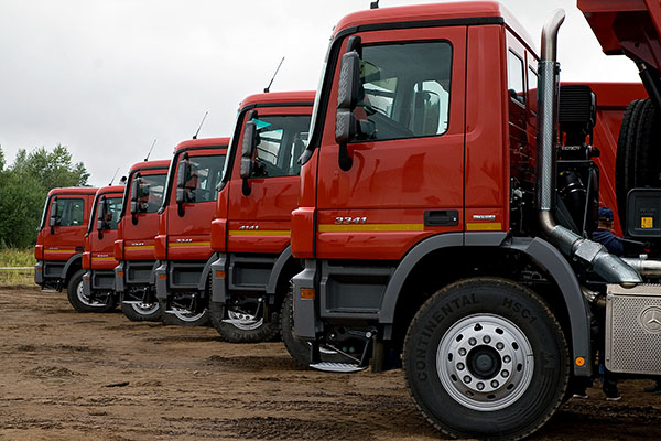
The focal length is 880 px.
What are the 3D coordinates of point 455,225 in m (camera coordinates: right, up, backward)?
(0.83, -0.03, -5.87)

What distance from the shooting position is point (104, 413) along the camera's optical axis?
23.0 feet

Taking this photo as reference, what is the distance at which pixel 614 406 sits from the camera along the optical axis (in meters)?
7.34

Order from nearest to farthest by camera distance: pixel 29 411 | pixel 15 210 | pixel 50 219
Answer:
pixel 29 411
pixel 50 219
pixel 15 210

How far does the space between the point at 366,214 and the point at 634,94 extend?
397 centimetres

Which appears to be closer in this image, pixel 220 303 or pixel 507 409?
pixel 507 409

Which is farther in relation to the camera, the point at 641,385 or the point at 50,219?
the point at 50,219

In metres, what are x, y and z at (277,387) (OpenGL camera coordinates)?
(-0.51, -1.60, -8.47)

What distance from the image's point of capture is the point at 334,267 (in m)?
6.23

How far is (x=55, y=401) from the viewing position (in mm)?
7613

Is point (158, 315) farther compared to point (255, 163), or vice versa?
point (158, 315)

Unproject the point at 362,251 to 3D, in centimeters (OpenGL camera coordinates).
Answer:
(22, -22, -609)

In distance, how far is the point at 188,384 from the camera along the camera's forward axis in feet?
28.8

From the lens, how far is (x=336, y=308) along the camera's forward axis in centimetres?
620

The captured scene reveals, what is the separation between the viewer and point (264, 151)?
10891mm

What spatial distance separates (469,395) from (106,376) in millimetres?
4940

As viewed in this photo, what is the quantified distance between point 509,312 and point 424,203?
91 centimetres

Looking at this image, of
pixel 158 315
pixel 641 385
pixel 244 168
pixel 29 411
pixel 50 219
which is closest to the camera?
pixel 29 411

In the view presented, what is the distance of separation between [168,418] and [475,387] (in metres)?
2.51

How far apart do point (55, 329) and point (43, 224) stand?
21.7ft

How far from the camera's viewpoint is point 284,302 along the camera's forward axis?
32.9 feet

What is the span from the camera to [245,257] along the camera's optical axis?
36.3ft

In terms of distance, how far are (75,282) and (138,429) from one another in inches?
576
